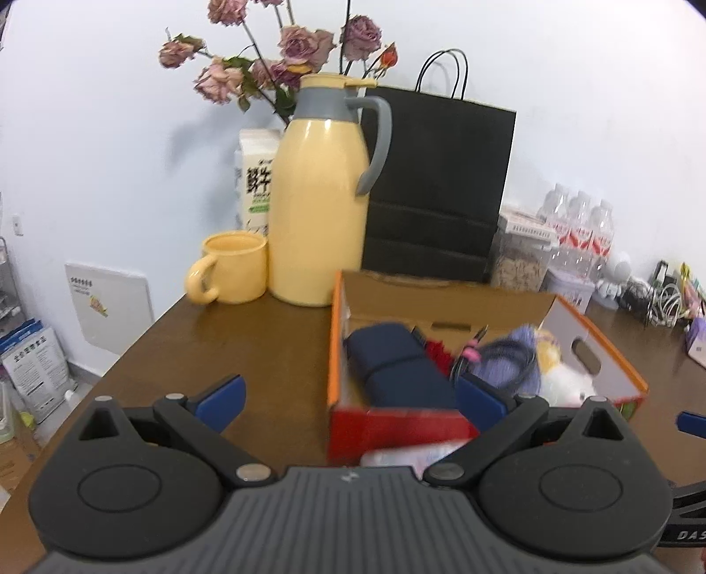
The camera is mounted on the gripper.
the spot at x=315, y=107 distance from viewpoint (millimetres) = 367
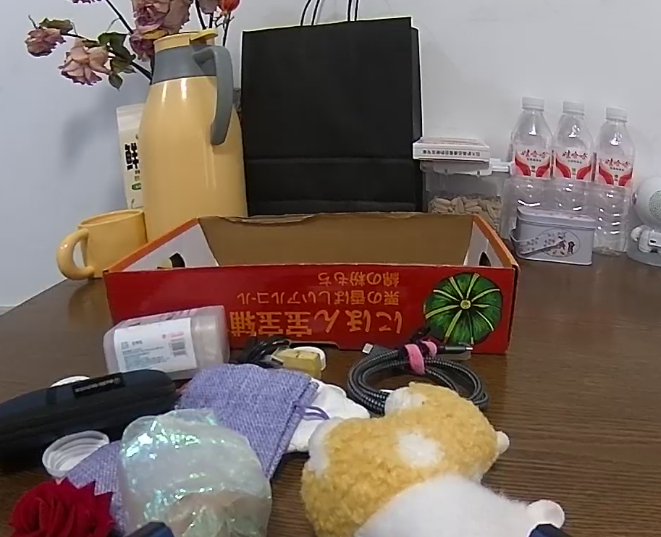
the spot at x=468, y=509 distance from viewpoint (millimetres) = 170
